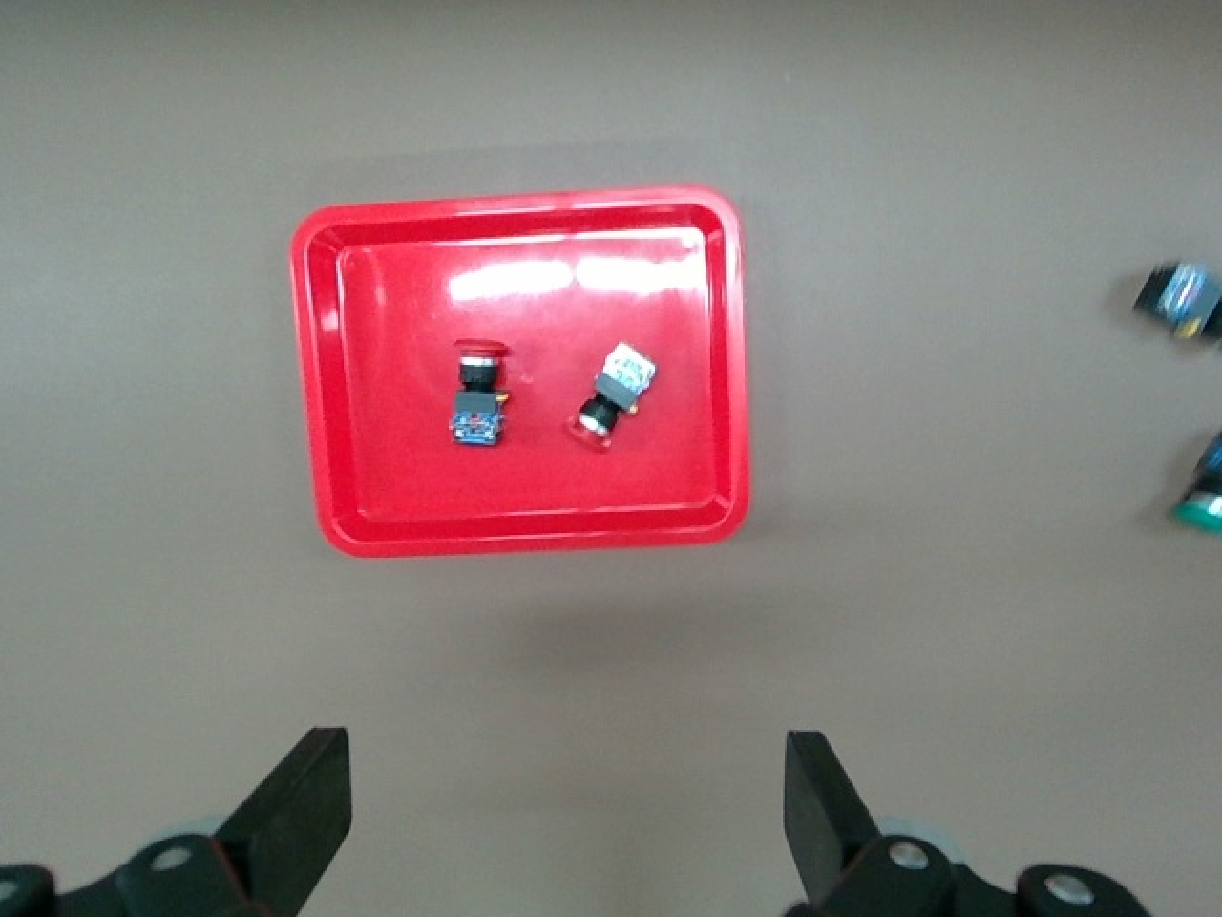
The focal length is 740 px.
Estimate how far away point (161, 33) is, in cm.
55.5
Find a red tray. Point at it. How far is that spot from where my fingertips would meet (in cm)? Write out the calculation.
Where the fingertips would meet: at (570, 746), depth ≈ 16.4 cm
Red tray: at (382, 518), depth ≈ 60.3 cm
Forward = object depth - fingertip depth = 60.3 - 16.4 = 43.9 cm
Right of the fingertips ≈ -18.1 cm
Down from the fingertips ≈ -2.0 cm
Straight-line distance = √(forward² + right² + down²) = √(43.9² + (-18.1)² + (-2.0)²) = 47.5 cm
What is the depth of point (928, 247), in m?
0.56
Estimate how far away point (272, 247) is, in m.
0.57
